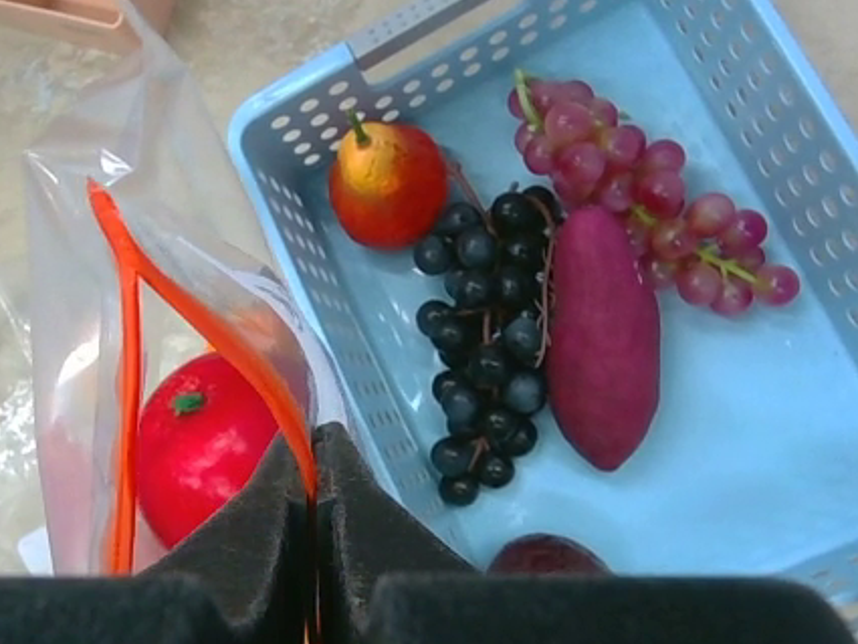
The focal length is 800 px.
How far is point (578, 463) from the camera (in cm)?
37.2
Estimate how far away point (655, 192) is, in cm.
33.1
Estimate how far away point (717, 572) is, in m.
0.35
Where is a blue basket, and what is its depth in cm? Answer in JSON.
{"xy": [792, 459], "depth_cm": 35.0}
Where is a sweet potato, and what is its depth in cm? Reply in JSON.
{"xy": [602, 354], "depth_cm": 32.6}
